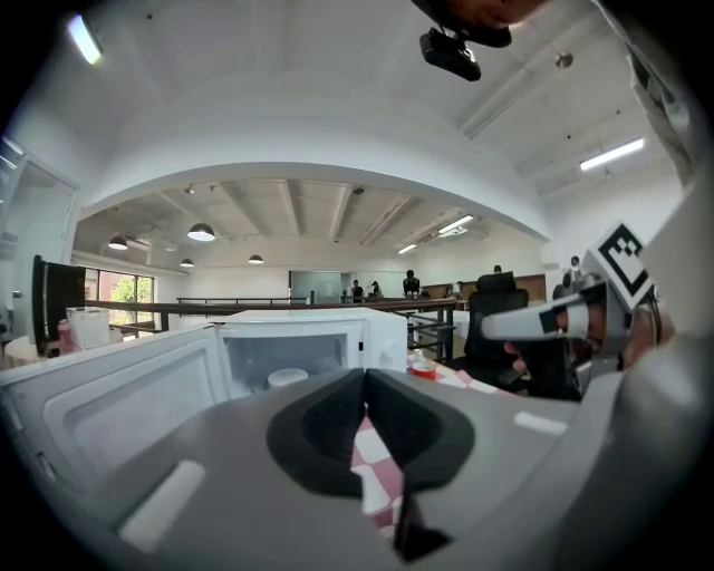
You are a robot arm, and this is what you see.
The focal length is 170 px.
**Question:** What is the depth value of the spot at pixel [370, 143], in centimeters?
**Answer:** Roughly 136.8 centimeters.

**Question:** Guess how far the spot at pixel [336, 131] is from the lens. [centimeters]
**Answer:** That's 128.3 centimeters.

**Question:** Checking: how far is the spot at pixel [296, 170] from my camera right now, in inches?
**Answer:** 49.5 inches, roughly.

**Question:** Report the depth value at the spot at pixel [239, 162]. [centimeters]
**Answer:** Somewhere near 104.5 centimeters.

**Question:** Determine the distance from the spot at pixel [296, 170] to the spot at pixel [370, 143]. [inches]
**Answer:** My estimate is 30.7 inches.

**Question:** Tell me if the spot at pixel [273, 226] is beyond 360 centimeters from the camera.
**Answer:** Yes

